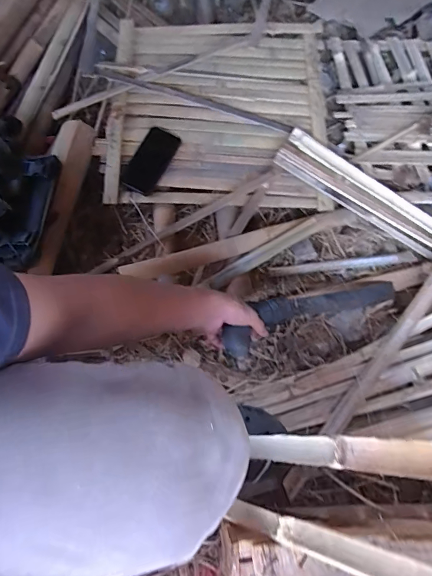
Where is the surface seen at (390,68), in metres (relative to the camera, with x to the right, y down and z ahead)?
(0.491, -0.622, 1.115)

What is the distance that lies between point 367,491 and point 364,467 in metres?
0.40

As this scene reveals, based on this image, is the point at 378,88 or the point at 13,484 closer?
the point at 13,484

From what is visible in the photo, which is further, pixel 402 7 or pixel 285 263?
pixel 402 7

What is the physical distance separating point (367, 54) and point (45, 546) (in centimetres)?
130.7

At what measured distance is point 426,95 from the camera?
3.384 ft

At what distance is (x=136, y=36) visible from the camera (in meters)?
0.95

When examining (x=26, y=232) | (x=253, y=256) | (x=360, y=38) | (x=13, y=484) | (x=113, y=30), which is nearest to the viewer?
(x=13, y=484)

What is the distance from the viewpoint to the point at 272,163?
34.85 inches

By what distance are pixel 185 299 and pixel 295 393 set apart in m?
0.32

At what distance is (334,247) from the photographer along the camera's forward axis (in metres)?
0.90

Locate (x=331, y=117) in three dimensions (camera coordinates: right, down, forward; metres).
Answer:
(0.293, -0.437, 1.013)

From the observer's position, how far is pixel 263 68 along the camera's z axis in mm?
935

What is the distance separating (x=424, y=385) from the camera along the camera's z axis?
75.4 centimetres

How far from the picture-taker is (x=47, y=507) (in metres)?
0.24

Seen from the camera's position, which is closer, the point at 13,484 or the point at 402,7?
the point at 13,484

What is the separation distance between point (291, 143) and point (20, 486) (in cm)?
82.3

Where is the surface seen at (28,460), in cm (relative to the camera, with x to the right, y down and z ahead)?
(-11.3, 10.2, 24.7)

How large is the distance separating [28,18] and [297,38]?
26.95 inches

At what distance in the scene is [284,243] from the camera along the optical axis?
33.40 inches

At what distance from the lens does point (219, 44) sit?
92.3 centimetres

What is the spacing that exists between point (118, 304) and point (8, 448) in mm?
209

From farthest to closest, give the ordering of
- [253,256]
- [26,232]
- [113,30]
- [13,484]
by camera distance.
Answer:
[113,30] > [253,256] > [26,232] > [13,484]
